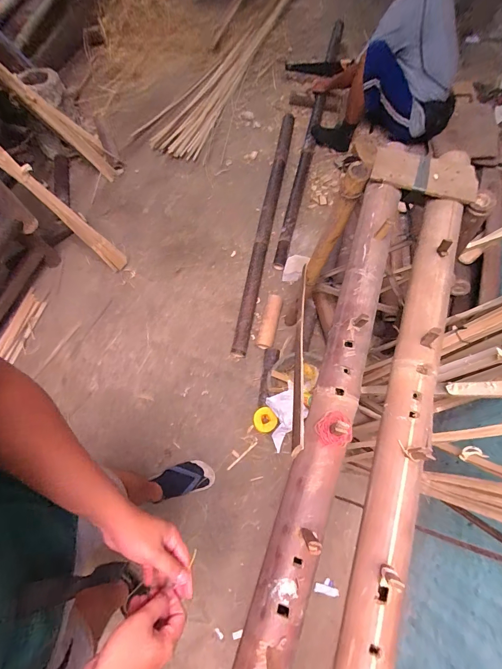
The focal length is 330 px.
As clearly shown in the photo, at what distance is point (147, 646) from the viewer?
40.7 centimetres

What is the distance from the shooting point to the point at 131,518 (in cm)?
47.9

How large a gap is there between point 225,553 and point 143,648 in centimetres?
89.4

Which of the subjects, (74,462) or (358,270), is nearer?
(74,462)

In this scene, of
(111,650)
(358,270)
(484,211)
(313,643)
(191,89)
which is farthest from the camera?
(191,89)

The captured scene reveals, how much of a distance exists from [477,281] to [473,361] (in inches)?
23.75

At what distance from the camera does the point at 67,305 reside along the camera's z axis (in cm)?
150.5

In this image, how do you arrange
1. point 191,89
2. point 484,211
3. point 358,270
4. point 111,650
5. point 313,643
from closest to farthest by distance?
point 111,650, point 358,270, point 484,211, point 313,643, point 191,89

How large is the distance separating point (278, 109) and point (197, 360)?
1690 millimetres

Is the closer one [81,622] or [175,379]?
[81,622]

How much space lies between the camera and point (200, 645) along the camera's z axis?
1122mm

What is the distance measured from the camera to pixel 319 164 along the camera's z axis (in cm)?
193.3

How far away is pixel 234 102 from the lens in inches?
94.29

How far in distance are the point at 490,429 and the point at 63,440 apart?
0.726m

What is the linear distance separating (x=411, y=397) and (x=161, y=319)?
3.900 feet

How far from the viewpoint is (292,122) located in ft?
6.734

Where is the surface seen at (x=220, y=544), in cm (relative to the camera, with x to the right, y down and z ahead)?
(-10.9, 75.6, 120.6)

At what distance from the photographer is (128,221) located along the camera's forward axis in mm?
1673

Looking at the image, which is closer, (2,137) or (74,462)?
(74,462)

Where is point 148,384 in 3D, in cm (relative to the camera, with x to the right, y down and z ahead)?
(-43.1, 21.2, 140.0)

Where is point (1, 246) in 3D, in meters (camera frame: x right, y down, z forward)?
(-0.946, -0.336, 1.268)

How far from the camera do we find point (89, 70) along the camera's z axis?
1870 mm

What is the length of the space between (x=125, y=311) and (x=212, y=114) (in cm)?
160.3
